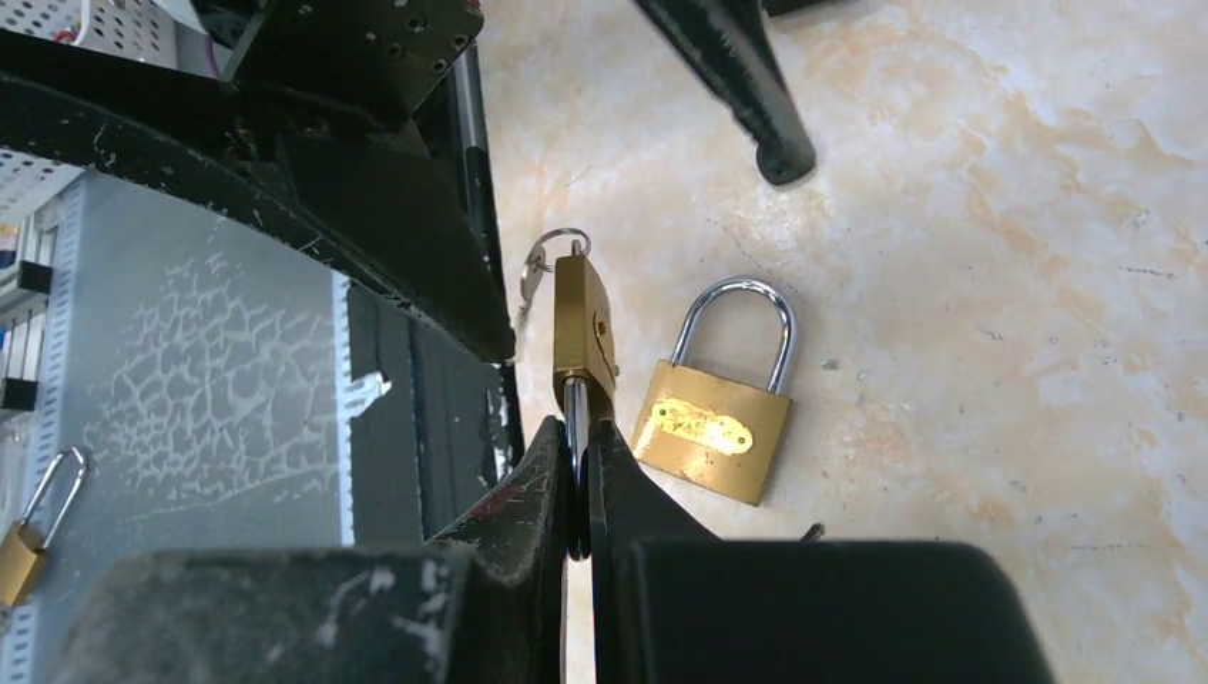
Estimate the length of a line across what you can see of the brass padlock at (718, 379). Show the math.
Actual span ≈ 6.2 cm
Edges: (663, 360), (789, 404)
Apparent span = √((789 − 663)² + (404 − 360)²) = 133 px
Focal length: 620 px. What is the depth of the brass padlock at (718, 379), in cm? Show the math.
Depth = focal length × actual span ÷ apparent span = 620 × 6.2 ÷ 133 = 28.9 cm
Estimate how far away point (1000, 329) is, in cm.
25.1
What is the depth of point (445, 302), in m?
0.15
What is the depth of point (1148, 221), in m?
0.24
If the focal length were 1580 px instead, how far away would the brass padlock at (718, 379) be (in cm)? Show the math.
Depth = focal length × actual span ÷ apparent span = 1580 × 6.2 ÷ 133 = 73.7 cm
